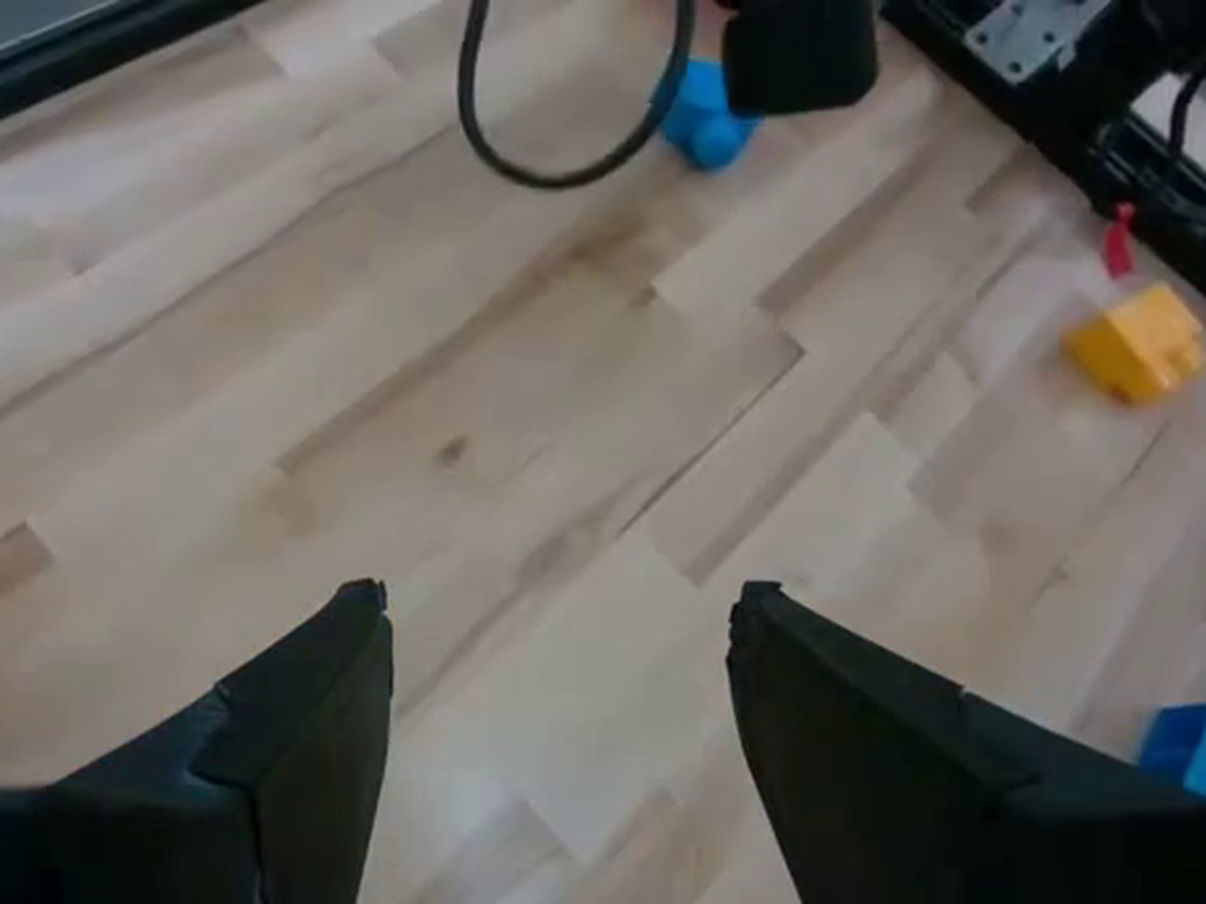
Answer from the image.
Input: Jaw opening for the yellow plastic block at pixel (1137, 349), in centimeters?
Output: Just about 6.6 cm.
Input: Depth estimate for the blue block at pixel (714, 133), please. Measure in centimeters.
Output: I'd say 48.2 cm.
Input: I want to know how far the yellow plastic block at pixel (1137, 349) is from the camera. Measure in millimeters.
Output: It's roughly 482 mm from the lens.
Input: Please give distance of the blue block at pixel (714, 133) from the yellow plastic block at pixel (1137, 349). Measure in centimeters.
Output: Around 27.8 cm, point to point.
